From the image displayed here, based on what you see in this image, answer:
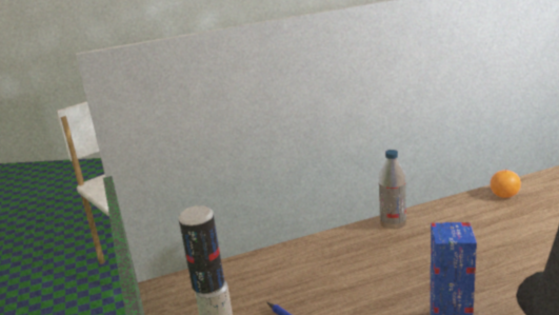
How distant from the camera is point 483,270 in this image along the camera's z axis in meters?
1.29

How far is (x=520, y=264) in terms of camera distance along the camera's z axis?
1.29 metres

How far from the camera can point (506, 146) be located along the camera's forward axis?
1985 mm

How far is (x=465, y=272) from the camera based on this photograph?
1.05 metres

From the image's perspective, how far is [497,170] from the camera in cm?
200.9

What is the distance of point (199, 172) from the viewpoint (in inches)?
64.32

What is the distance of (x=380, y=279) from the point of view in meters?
1.29
